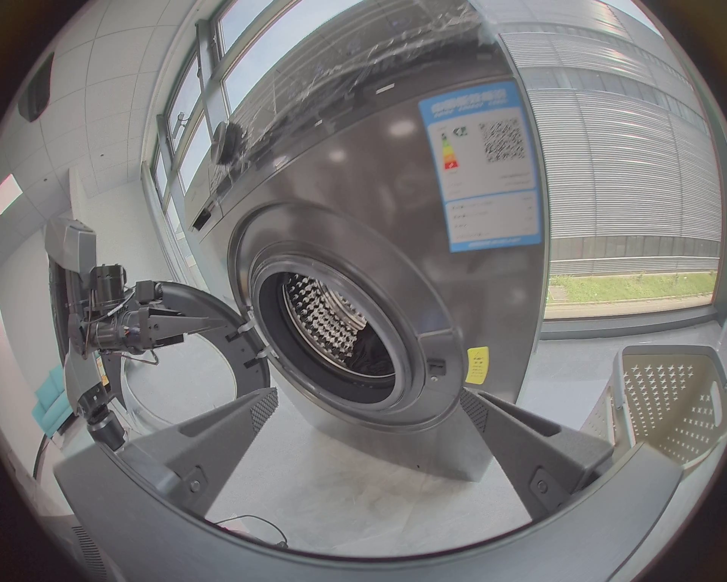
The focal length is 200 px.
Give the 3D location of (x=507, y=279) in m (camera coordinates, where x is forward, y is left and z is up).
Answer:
(0.128, -0.108, 0.008)

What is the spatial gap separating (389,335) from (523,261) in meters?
0.153

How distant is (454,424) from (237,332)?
43.9cm

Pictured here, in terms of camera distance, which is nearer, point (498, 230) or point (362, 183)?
point (498, 230)

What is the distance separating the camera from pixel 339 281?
217 millimetres

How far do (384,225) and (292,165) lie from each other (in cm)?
10.8

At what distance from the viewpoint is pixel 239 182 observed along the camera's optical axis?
0.672ft

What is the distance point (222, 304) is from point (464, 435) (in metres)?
0.510

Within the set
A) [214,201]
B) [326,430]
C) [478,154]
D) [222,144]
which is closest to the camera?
[478,154]

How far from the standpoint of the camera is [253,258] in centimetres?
29.1

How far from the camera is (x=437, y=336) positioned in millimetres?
190

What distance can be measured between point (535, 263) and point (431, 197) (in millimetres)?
90

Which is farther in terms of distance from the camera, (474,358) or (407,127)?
(474,358)

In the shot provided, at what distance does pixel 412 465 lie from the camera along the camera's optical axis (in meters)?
0.401

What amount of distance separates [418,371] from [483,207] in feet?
0.641

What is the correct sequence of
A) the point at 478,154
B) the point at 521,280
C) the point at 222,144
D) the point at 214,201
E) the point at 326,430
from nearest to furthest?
the point at 478,154
the point at 521,280
the point at 222,144
the point at 214,201
the point at 326,430

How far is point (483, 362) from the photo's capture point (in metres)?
0.170

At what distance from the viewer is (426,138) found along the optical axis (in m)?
0.109

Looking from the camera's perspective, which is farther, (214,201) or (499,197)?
(214,201)

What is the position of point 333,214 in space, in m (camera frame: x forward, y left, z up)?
(0.175, 0.028, 0.070)

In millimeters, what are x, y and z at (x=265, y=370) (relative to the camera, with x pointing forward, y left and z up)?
(422, 237, -192)

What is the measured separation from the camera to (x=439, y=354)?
20.0 cm

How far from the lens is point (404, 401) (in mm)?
273
